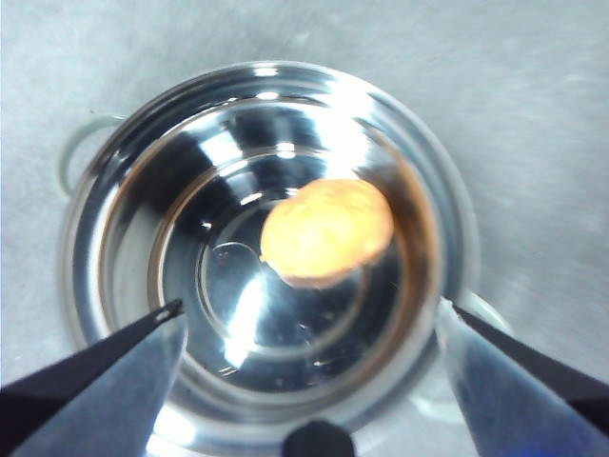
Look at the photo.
does the pot at <91, 239> fall within 300 millimeters of gripper tips
Return JSON. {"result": true}
Does the orange-brown potato at <325, 231> lie closer than 70 millimeters to the tips of the claw? Return JSON. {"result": false}
